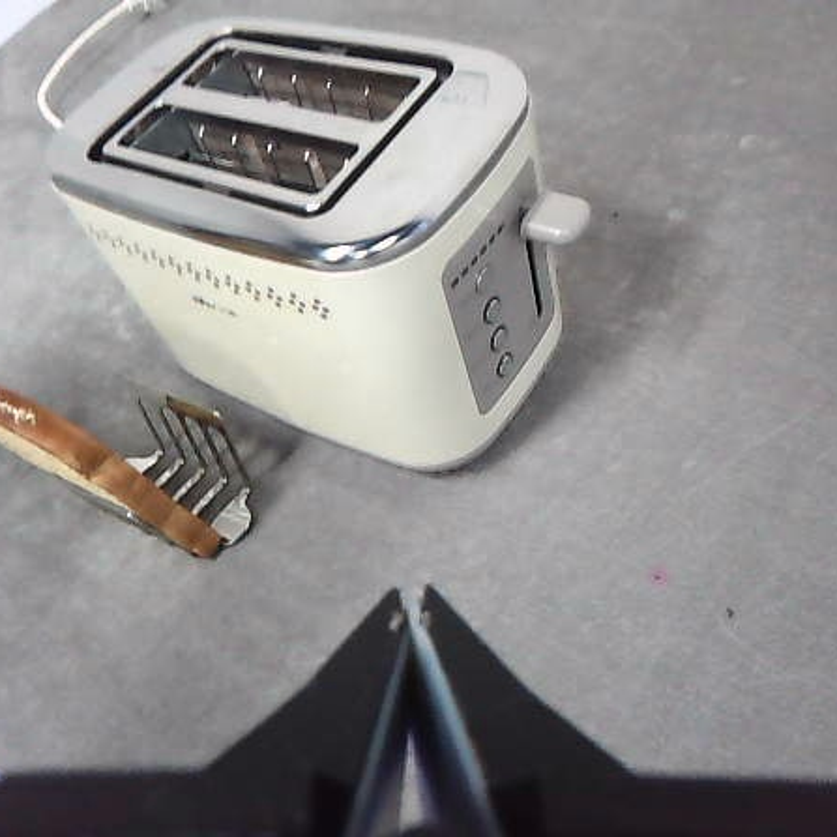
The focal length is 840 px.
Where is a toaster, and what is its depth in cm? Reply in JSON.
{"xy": [341, 244], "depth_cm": 34.8}
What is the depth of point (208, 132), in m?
0.438
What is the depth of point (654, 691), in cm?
39.3
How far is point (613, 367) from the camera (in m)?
0.505
